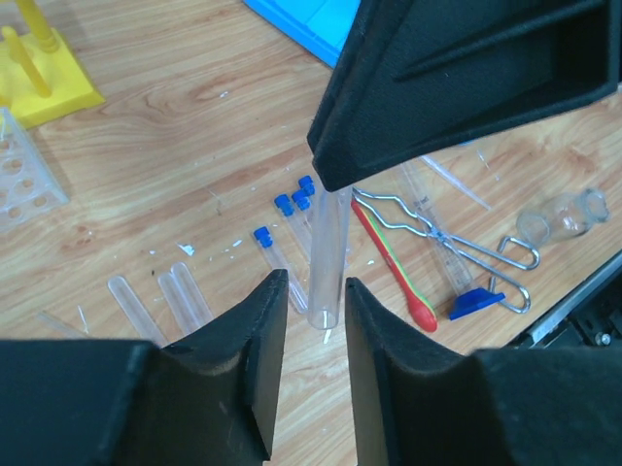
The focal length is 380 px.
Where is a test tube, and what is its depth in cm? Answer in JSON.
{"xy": [331, 211], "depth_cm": 13.7}
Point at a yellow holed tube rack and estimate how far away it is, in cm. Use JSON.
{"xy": [46, 84], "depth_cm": 30.6}
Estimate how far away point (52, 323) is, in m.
0.284
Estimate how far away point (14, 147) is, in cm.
28.1
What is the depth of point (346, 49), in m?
0.114
